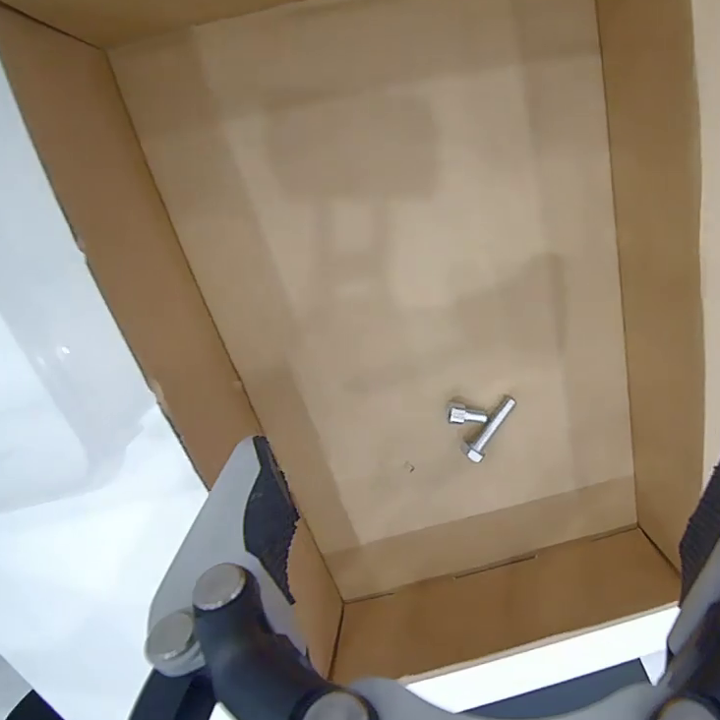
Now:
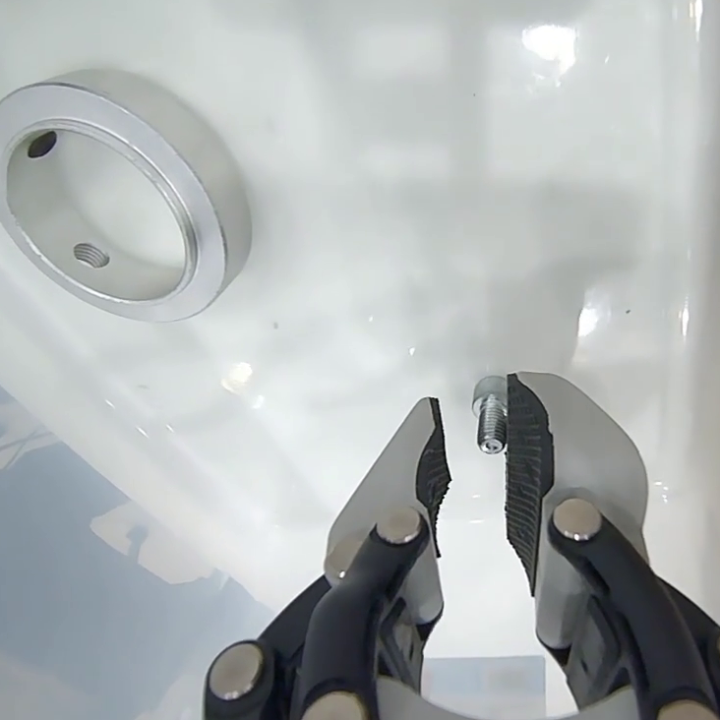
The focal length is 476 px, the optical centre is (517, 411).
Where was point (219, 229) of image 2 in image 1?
out of view
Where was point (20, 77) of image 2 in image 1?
out of view
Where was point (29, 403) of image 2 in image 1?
out of view
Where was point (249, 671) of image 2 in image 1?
on the gripper
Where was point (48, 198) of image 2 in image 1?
out of view
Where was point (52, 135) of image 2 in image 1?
out of view
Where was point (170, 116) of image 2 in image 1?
out of view
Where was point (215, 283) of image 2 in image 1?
out of view
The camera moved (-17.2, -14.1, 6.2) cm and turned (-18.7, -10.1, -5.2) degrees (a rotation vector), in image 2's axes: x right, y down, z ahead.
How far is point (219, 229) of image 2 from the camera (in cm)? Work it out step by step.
In image 1: out of view, so can't triangulate
Estimated depth ≈ 9.6 cm
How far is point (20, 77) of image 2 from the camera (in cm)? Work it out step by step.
In image 1: out of view, so can't triangulate
Estimated depth ≈ 8.7 cm
